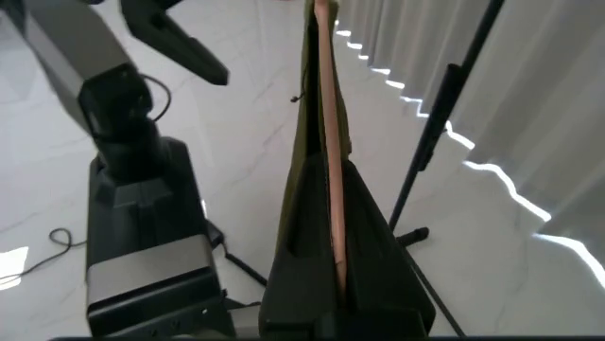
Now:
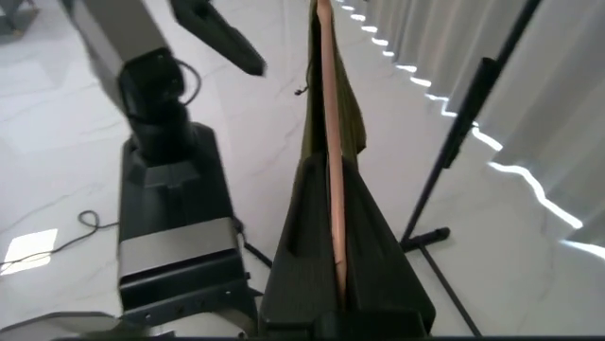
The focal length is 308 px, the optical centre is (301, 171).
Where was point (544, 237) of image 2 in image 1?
[517, 231]
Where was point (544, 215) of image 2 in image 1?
[517, 210]
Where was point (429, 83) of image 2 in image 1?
[403, 85]
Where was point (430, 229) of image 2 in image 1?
[409, 230]
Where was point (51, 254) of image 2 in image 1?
[20, 276]
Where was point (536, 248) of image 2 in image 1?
[511, 243]
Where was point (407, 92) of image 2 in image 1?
[383, 94]
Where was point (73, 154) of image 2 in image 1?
[42, 170]
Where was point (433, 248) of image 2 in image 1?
[413, 249]
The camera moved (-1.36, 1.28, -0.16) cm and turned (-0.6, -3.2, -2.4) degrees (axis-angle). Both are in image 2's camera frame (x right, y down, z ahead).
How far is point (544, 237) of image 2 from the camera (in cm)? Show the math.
In image 1: (517, 231)
Lens distortion: small
With the camera's turn undone = (517, 231) rotated by (0.6, 3.2, 2.4) degrees = (540, 240)
Shift in x = 540 - 544 = -4 px, too small to triangulate
Estimated depth: about 116.6 cm
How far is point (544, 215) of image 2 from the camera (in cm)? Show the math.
In image 1: (517, 210)
Lens distortion: small
With the camera's turn undone = (517, 210) rotated by (0.6, 3.2, 2.4) degrees = (542, 218)
Shift in y = 218 - 215 = 3 px, too small to triangulate
Estimated depth: about 123.0 cm
